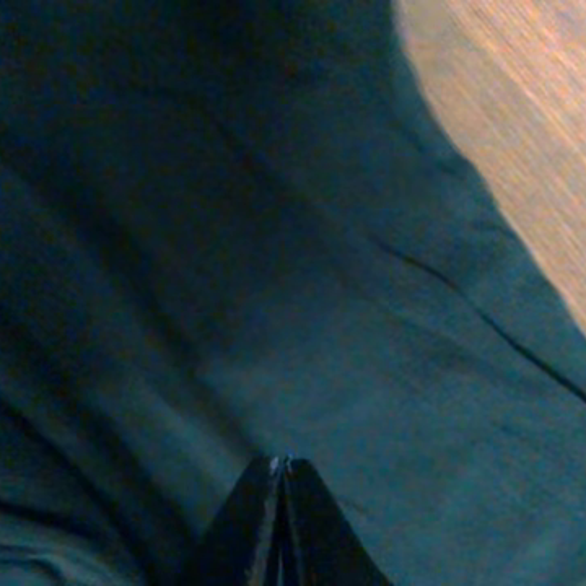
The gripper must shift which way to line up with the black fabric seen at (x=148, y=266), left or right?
Easy: left.
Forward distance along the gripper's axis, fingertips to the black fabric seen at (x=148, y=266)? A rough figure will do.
Close to 6 cm.
